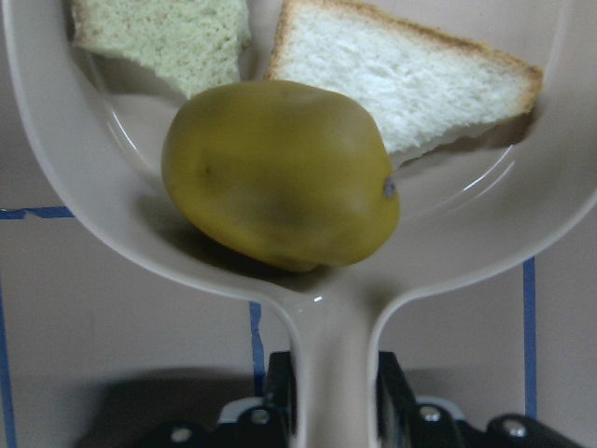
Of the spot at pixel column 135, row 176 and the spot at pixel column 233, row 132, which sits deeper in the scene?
the spot at pixel column 135, row 176

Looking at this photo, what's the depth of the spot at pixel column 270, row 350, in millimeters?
around 386 mm

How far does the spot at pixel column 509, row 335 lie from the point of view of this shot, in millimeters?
around 376 mm

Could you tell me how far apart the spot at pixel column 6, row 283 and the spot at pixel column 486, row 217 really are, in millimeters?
around 412 mm

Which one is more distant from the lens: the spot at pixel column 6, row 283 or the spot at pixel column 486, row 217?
the spot at pixel column 6, row 283

